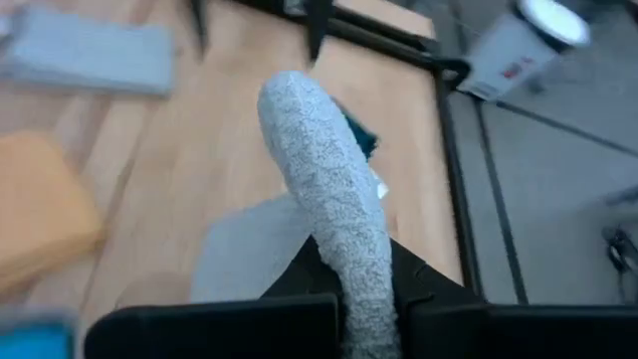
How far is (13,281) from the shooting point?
29.9cm

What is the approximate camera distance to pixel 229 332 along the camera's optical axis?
0.034 m

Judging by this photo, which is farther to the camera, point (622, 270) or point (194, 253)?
point (622, 270)

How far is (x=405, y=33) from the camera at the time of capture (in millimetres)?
695

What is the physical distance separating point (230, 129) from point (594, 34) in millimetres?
4606

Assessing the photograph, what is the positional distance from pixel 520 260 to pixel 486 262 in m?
0.249

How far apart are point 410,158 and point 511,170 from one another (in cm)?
178.5

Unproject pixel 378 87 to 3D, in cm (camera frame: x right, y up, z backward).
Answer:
(11.3, 17.5, -62.0)

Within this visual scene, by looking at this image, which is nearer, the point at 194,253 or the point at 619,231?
the point at 194,253

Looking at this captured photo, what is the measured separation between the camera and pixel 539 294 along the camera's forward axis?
1661 millimetres

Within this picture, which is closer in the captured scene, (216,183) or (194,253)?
(194,253)

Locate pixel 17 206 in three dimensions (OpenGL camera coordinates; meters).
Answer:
(-0.293, -0.026, -0.314)

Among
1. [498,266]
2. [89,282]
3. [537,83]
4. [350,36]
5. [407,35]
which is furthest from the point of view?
[537,83]

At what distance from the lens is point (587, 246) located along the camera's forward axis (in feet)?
6.442

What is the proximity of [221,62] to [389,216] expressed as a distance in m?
0.356

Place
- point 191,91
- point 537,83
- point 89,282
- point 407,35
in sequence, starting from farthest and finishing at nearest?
point 537,83
point 407,35
point 191,91
point 89,282

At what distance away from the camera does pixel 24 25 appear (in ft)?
1.301

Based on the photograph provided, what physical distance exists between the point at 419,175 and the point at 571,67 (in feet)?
11.107

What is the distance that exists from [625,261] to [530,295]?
0.894m

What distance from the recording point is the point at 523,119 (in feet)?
7.595

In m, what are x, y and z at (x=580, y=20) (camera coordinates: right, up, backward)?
(1.483, 0.902, -1.820)

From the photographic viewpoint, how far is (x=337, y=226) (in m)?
0.075

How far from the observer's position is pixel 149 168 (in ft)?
1.318
